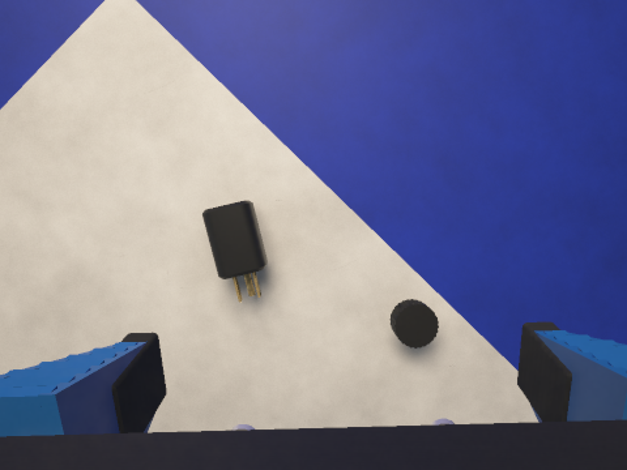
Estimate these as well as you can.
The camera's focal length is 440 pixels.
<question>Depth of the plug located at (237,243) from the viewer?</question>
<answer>~27.8 centimeters</answer>
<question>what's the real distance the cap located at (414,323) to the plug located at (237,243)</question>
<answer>~12.9 centimeters</answer>
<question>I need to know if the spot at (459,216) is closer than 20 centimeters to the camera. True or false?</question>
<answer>false</answer>
